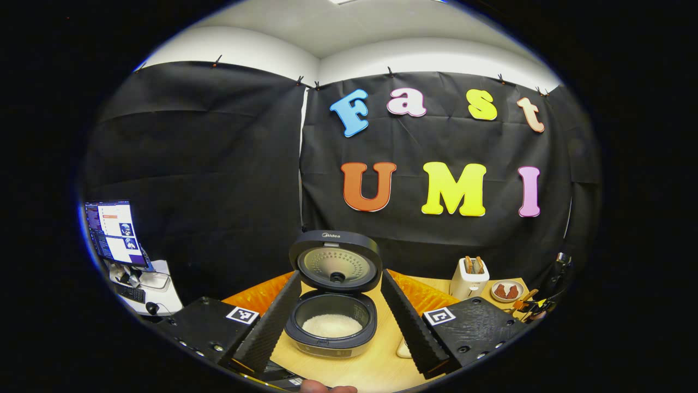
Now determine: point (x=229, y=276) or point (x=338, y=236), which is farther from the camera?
point (x=229, y=276)
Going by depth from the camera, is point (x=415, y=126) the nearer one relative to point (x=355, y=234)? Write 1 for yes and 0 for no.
0
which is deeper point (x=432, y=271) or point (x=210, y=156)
point (x=432, y=271)
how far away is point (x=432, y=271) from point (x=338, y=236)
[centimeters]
approx. 75.2 centimeters
